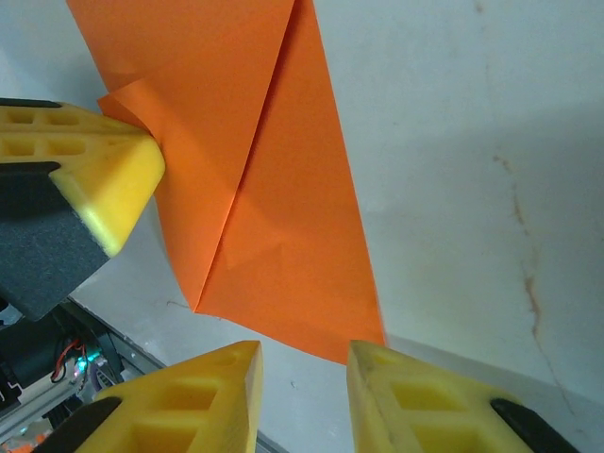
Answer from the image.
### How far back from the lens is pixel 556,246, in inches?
2.5

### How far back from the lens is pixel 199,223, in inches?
5.4

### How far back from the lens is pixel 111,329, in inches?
12.2

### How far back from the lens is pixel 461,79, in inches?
2.4

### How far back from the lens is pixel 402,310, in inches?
3.6

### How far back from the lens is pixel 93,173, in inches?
4.3

